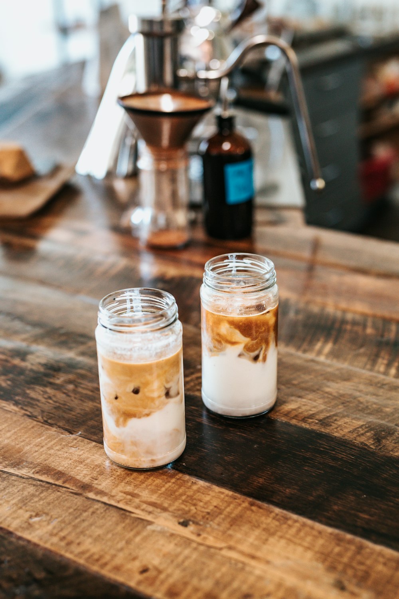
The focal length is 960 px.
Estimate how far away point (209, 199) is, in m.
1.253
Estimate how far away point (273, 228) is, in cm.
130.9
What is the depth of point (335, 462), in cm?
85.8
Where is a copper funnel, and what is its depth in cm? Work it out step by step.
Location: (164, 116)
Opposite edges: (126, 111), (200, 117)
Size in pixels = √((200 − 126)² + (117 − 111)²) = 74 px
Physical size ≈ 9.2 cm
Depth = focal length × physical size / size in pixels = 960 × 9.2 / 74 = 119.4 cm
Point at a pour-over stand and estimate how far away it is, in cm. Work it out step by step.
Location: (162, 163)
Opposite edges: (160, 246), (165, 89)
Size in pixels = √((165 − 160)² + (246 − 89)²) = 157 px
Physical size ≈ 20.2 cm
Depth = focal length × physical size / size in pixels = 960 × 20.2 / 157 = 123.5 cm
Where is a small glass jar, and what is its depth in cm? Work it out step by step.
Location: (141, 378)
Opposite edges: (137, 288), (146, 466)
Size in pixels = √((146 − 137)² + (466 − 288)²) = 178 px
Physical size ≈ 15.5 cm
Depth = focal length × physical size / size in pixels = 960 × 15.5 / 178 = 83.6 cm
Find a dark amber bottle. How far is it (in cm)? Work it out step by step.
Location: (227, 181)
Opposite edges: (225, 116), (230, 238)
Size in pixels = √((230 − 225)² + (238 − 116)²) = 122 px
Physical size ≈ 15.6 cm
Depth = focal length × physical size / size in pixels = 960 × 15.6 / 122 = 122.8 cm
